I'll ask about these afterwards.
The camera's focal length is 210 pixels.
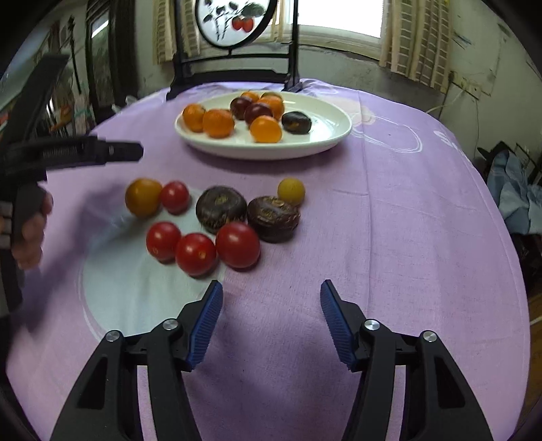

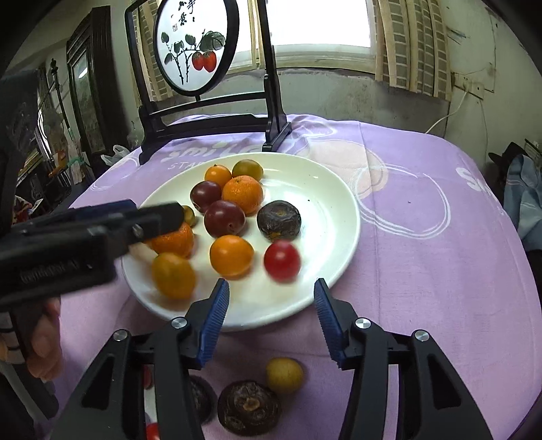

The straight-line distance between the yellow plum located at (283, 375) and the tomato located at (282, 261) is 3.3 inches.
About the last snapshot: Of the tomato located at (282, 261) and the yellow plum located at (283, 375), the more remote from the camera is the tomato.
